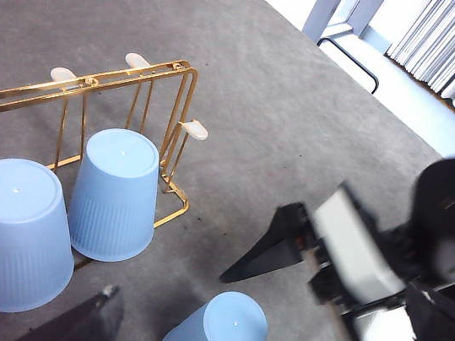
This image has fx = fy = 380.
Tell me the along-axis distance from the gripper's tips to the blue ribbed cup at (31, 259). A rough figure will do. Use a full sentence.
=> The approach depth from the fingertips to the blue ribbed cup at (31, 259) is about 14cm.
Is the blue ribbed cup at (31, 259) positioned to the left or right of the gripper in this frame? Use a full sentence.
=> Measured against the claw, the blue ribbed cup at (31, 259) lies left.
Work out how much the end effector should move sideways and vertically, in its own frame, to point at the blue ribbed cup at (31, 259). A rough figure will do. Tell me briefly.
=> It's 17cm to the left and 6cm down.
